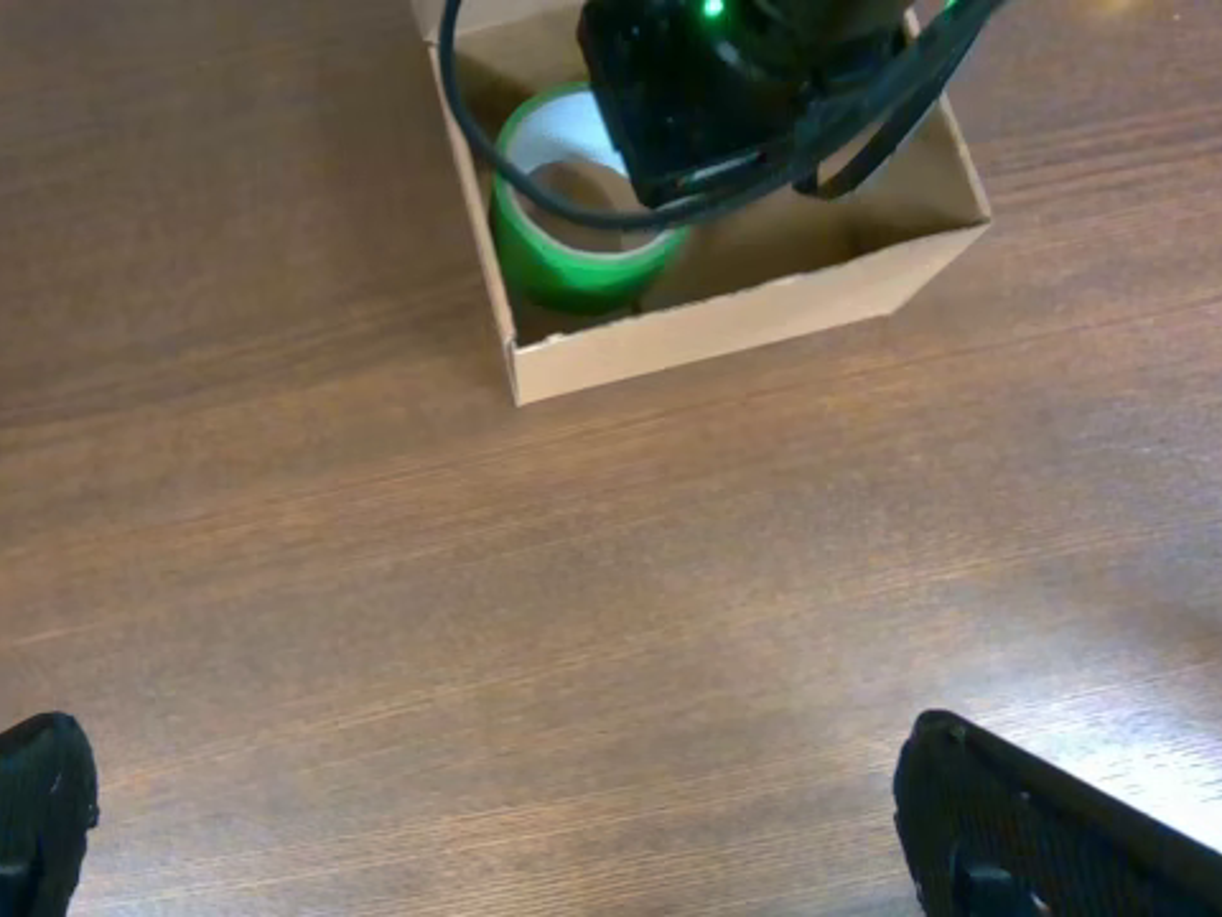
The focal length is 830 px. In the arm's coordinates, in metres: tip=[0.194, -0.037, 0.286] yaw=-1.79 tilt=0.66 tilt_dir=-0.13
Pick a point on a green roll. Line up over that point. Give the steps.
Green roll: at (579, 281)
Going straight down, the gripper lands at: (543, 658)
Error right in the picture ≈ 0.017 m
Error up in the picture ≈ 0.170 m
Picture right, in the arm's axes = (cos(yaw), sin(yaw)) = (cos(-1.79), sin(-1.79)) = (-0.217, -0.976)
Picture up, in the arm's axes = (-sin(yaw), cos(yaw)) = (0.976, -0.217)
Move = error right × picture right + error up × picture up = 0.017 × (-0.217, -0.976) + 0.170 × (0.976, -0.217) = (0.162, -0.053) m
New position = tip + move = (0.194, -0.037) + (0.162, -0.053) = (0.356, -0.090) m
Length of the move = √(0.162² + (-0.053)²) = 0.170 m
Lined up before the move (within 0.02 m)? 0.170 ≥ 0.02, so no
